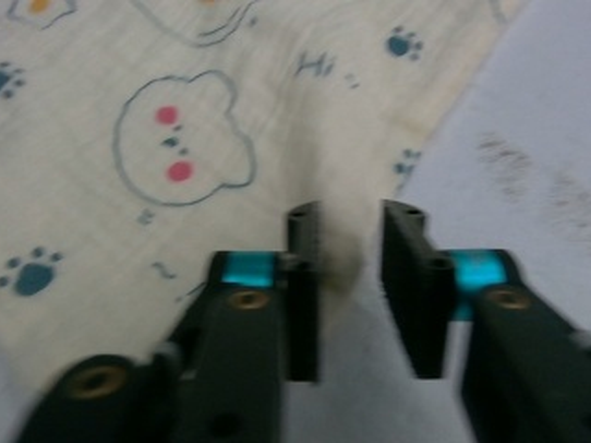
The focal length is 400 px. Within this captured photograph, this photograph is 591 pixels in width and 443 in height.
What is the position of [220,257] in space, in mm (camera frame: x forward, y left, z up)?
(82, 15, -7)

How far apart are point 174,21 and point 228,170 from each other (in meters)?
0.080

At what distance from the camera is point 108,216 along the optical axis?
0.129 metres

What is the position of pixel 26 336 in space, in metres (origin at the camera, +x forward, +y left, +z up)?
(0.113, 0.074, -0.032)

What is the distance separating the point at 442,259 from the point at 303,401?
55 mm

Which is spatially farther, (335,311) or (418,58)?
(418,58)

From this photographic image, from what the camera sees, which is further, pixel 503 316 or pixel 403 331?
pixel 403 331

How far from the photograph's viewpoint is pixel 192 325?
0.067 meters

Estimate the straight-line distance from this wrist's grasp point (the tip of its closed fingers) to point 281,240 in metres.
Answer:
0.018

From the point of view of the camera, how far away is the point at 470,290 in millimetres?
72

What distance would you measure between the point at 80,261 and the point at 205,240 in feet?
0.124

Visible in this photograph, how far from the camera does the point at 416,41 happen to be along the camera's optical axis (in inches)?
6.39

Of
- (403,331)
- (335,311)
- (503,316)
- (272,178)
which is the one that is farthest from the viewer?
(272,178)

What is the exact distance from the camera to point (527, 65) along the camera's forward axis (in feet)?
0.511

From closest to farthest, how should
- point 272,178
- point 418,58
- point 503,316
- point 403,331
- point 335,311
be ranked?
point 503,316
point 403,331
point 335,311
point 272,178
point 418,58

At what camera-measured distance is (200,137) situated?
14.2 centimetres

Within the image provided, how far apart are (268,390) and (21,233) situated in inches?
4.50

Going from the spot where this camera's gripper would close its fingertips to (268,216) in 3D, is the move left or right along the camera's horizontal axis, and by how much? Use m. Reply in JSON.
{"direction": "left", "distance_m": 0.021}

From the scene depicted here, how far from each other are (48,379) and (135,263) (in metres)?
0.037

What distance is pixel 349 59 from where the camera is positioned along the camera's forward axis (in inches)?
6.21

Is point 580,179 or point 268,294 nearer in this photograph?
point 268,294

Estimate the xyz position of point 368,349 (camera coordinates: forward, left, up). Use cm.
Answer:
(10.9, -2.0, -3.5)

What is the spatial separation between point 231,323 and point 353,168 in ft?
0.278

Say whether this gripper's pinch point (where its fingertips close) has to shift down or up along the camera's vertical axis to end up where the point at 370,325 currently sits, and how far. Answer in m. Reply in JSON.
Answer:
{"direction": "down", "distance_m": 0.023}

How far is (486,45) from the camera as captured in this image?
0.528 feet

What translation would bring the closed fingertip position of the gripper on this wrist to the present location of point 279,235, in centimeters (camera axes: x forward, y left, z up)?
(1.1, 1.8, 0.2)

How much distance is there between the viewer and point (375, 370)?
0.350 ft
